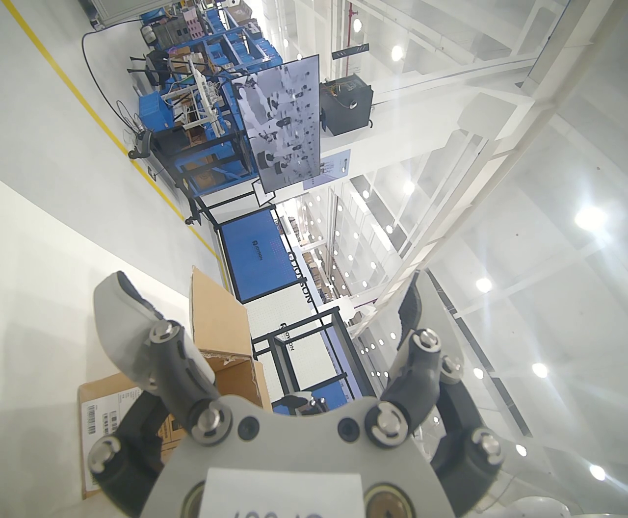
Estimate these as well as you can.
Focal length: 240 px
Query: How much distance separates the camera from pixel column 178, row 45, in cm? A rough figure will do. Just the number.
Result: 394
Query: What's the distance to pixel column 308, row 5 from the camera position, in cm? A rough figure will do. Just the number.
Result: 420
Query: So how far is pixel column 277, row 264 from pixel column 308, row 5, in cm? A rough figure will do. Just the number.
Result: 505
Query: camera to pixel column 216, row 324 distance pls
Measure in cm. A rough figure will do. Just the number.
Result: 39
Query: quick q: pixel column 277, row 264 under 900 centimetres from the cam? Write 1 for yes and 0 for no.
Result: 1
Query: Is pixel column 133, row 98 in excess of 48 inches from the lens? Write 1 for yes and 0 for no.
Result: 1
